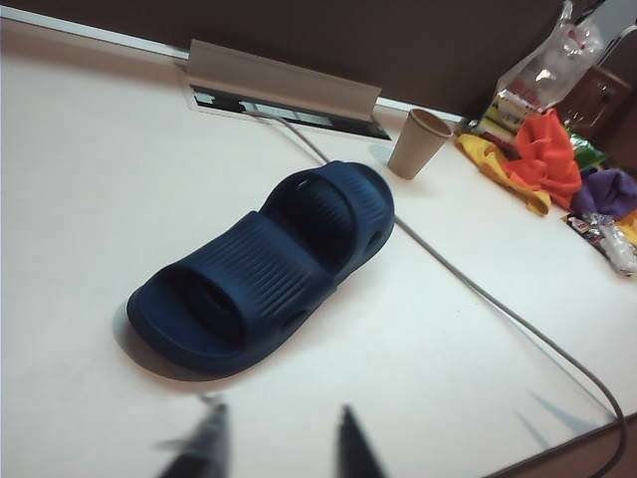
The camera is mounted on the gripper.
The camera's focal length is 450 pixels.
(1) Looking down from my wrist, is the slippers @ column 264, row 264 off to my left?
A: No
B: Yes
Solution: B
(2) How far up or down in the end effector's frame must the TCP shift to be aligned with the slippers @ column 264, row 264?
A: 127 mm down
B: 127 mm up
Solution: A
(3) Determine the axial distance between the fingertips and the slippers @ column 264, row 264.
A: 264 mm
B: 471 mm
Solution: A
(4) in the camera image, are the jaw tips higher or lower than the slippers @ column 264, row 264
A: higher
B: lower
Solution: B
